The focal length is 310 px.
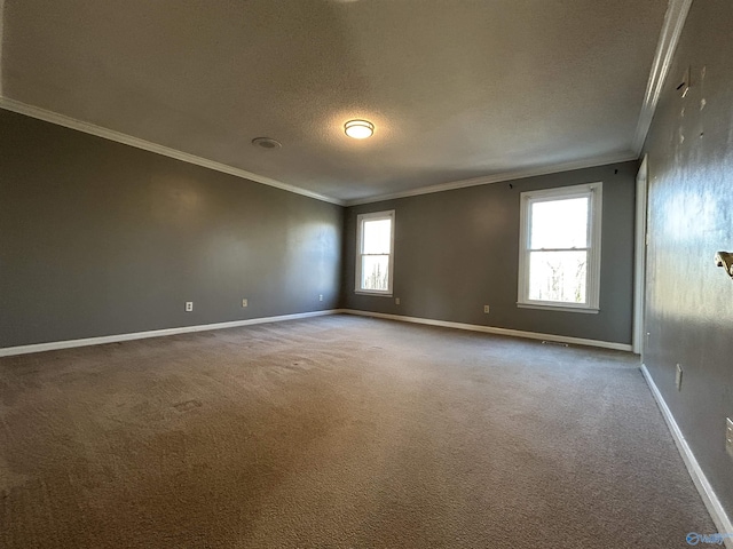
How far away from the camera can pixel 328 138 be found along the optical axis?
11.9 feet

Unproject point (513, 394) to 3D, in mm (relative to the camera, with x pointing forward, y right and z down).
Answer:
(2385, 1140, 927)

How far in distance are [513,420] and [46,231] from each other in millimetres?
4708

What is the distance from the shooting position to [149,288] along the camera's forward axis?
4.02 metres

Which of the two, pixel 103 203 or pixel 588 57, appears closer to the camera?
pixel 588 57

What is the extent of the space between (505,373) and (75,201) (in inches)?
192

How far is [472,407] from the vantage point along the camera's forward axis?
2129 millimetres

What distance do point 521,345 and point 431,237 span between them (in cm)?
243

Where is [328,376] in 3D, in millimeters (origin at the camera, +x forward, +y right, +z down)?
(2707, -337, 901)

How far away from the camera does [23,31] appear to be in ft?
6.78

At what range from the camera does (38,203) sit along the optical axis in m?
3.19

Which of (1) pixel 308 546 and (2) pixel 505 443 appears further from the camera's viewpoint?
(2) pixel 505 443

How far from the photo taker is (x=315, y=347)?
3734mm

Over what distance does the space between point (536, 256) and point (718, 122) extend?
340 centimetres

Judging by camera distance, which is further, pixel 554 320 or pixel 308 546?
pixel 554 320

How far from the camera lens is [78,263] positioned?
3459mm

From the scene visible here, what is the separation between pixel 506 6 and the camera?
179 centimetres

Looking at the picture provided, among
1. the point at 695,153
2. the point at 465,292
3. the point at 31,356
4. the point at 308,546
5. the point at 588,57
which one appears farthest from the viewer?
the point at 465,292

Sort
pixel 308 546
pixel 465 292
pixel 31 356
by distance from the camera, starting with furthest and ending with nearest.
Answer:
pixel 465 292, pixel 31 356, pixel 308 546

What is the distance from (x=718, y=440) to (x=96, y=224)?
526 centimetres

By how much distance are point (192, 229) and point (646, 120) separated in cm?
549

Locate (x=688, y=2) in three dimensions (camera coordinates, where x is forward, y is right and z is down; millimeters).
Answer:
(1691, 1771, -1494)

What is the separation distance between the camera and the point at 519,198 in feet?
15.4
